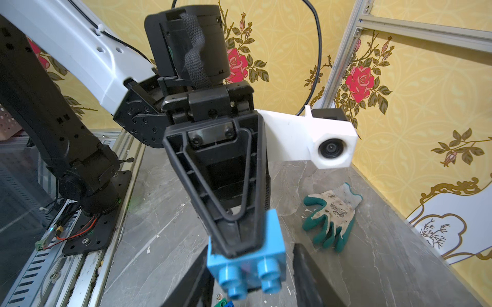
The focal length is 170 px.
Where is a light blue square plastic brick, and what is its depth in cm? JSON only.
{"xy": [246, 270], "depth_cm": 7.8}
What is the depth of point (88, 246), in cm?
32.9
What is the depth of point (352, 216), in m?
0.462
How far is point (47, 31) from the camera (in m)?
0.169
